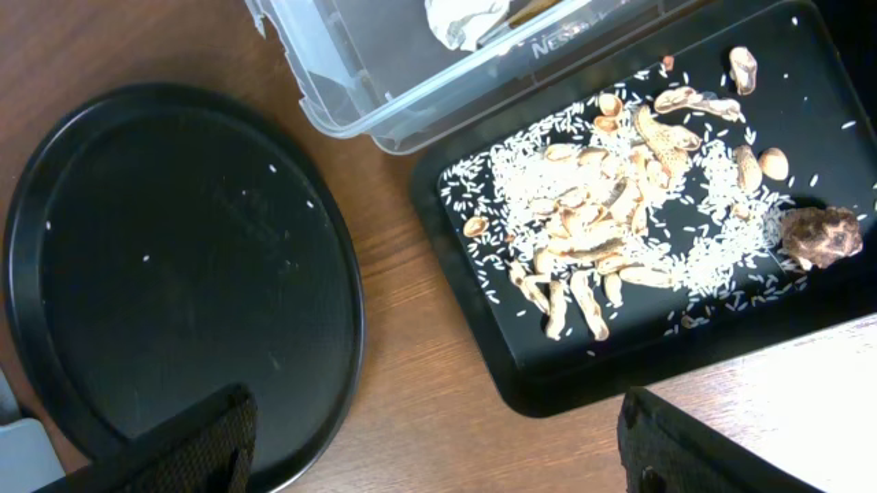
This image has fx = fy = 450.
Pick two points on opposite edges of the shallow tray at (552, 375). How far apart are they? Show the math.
Real size ~ 19.9 cm
Edge pixels: (596, 65), (729, 356)
Apparent size = sqrt((729 - 596)**2 + (356 - 65)**2) = 320 px
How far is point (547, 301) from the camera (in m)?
0.308
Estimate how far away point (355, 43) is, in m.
0.328
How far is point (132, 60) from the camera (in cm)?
38.3
